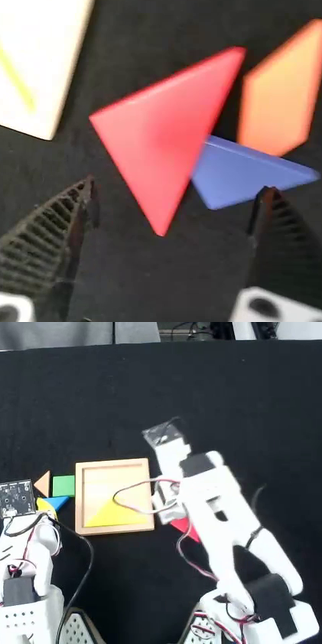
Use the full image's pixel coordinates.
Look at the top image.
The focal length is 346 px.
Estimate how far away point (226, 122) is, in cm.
15.7
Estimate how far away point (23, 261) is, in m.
0.091
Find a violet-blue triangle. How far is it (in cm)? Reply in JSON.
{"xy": [248, 177], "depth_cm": 15.7}
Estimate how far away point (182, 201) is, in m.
0.176
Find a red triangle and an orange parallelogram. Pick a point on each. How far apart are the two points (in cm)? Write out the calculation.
Red triangle: pixel (167, 135), depth ≈ 15.2 cm
Orange parallelogram: pixel (282, 90), depth ≈ 14.8 cm
Gap in the image plane ≈ 5.2 cm
Depth gap = 15.2 - 14.8 = 0.4 cm
Straight-line distance = √(gap in the image plane² + depth gap²) = √(5.2² + 0.4²) = 5.2 cm
